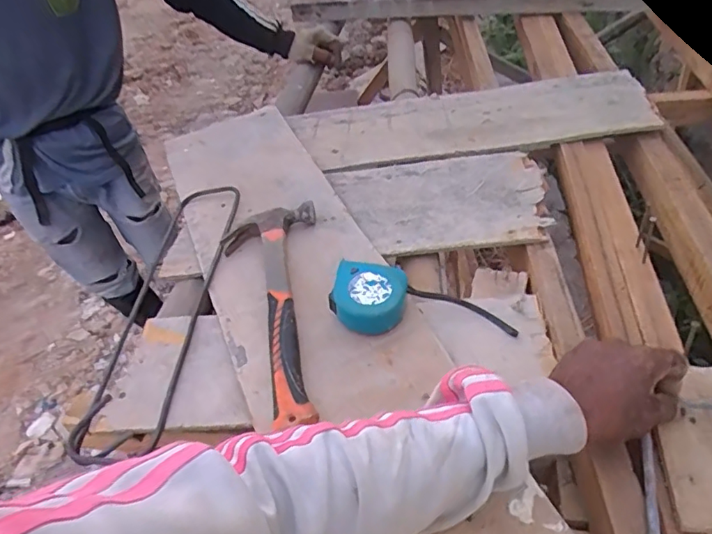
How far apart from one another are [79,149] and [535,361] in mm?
1134

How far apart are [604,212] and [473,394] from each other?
413mm

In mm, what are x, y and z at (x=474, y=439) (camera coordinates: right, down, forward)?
(85, 124, 386)

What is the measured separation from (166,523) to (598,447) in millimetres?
358

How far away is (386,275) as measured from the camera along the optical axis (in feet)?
1.918

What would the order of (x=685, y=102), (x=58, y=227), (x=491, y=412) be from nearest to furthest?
(x=491, y=412)
(x=685, y=102)
(x=58, y=227)

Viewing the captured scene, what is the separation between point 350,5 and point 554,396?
4.102 ft

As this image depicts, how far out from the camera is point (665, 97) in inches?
40.62

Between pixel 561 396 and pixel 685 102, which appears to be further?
pixel 685 102

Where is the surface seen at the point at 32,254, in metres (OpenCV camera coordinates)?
(-1.439, -0.054, 2.385)

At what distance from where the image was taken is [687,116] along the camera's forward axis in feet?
3.473

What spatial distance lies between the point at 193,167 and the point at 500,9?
0.906m

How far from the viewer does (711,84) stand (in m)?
1.002

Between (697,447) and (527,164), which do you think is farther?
(527,164)

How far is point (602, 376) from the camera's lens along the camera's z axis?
0.424 metres

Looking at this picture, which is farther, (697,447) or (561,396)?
(697,447)

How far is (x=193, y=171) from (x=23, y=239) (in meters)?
2.138

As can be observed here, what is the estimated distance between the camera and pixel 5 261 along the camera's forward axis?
2.418 m

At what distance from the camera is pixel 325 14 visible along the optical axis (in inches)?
56.88

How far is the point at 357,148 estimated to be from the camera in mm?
909

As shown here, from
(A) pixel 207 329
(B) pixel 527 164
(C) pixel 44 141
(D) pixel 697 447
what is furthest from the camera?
(C) pixel 44 141

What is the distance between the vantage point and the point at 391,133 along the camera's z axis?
93.0 centimetres

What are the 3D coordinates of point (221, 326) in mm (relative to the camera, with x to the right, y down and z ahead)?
(-155, 69, 618)
